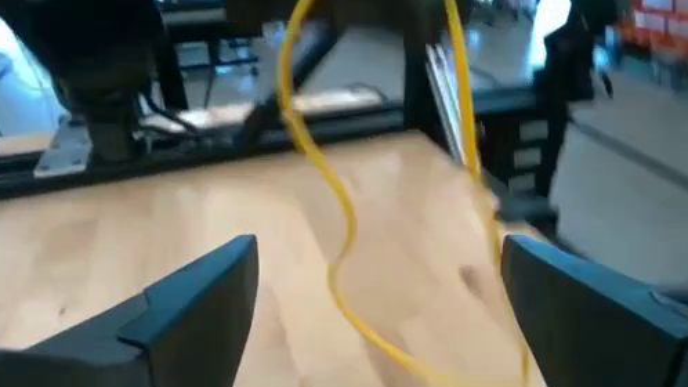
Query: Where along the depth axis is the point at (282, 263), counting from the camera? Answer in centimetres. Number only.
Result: 36.7
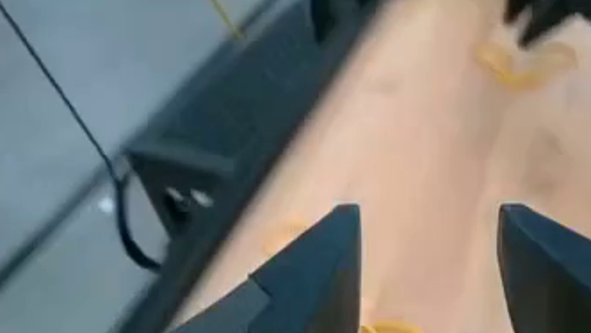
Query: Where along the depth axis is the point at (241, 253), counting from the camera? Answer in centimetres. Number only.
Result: 39.4
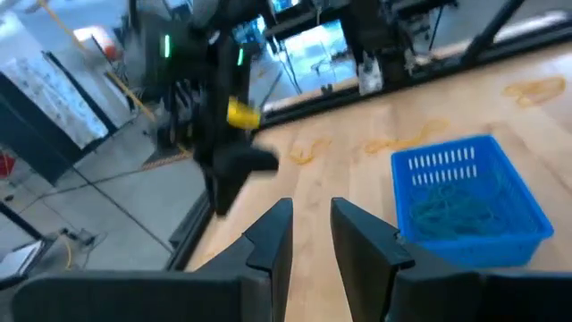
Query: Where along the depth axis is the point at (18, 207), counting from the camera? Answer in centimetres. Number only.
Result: 365.2
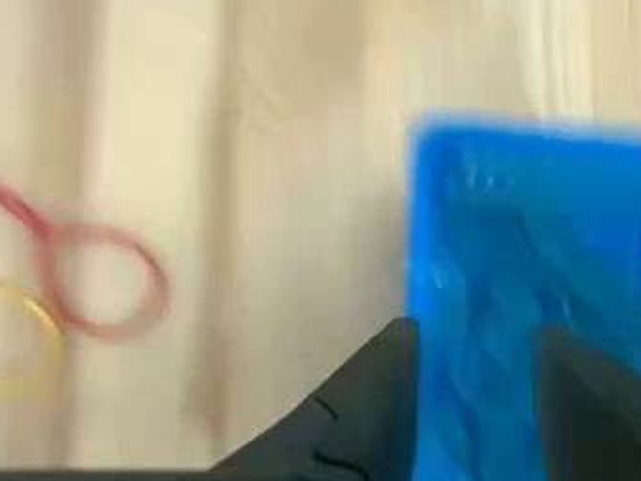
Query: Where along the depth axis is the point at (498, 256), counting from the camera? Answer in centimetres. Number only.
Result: 22.3
